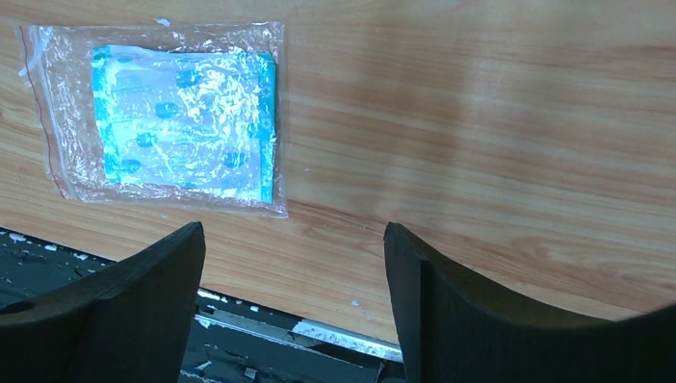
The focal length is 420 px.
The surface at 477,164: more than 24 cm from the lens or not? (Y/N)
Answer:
N
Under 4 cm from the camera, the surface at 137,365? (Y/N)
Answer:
N
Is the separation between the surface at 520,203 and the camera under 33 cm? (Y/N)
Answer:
Y
